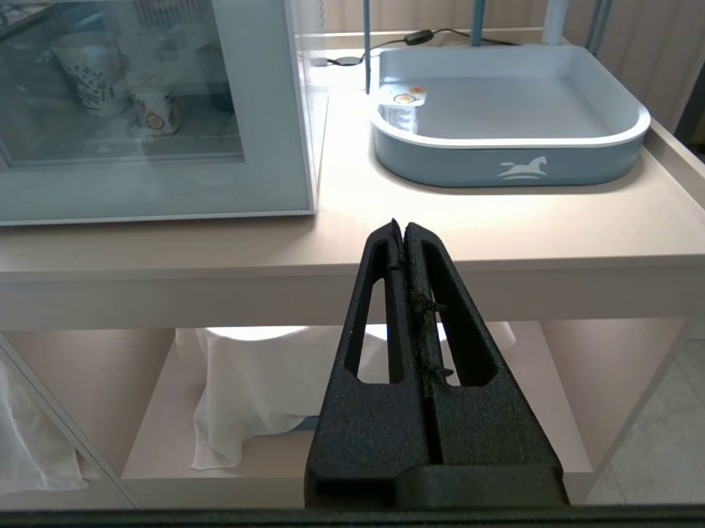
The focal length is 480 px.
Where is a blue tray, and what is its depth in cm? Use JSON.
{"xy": [515, 157], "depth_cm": 53.8}
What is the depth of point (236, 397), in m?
0.79
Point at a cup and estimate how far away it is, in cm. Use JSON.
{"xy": [402, 106], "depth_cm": 60.0}
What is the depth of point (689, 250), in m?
0.48
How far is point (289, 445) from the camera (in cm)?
84.5
